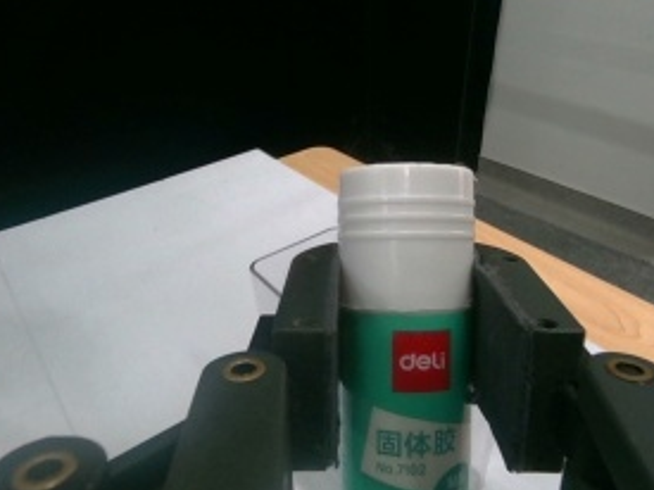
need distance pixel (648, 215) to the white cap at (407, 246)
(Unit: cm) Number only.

179.3

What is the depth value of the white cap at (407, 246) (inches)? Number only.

3.4

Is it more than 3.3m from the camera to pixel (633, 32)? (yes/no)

no

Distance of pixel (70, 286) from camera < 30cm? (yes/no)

no

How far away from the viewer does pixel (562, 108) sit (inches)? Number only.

64.7

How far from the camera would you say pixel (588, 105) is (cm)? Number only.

157.5

